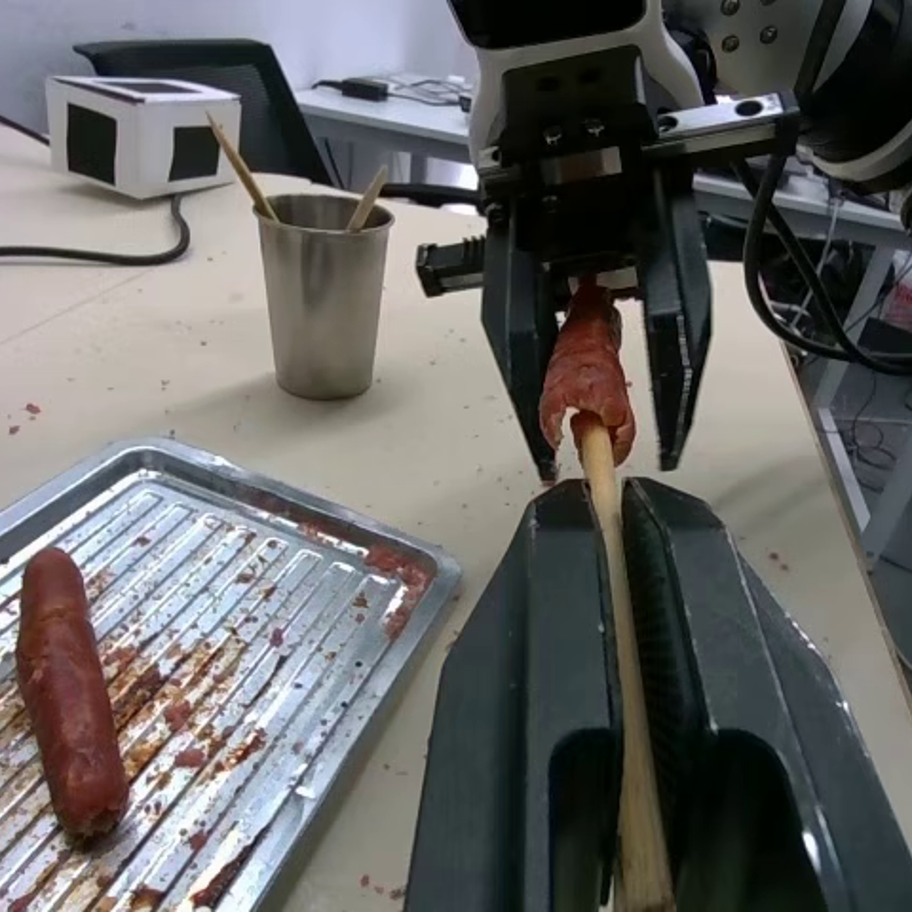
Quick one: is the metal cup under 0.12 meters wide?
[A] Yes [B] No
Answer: A
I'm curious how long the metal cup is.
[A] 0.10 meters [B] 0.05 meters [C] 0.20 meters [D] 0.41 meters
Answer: A
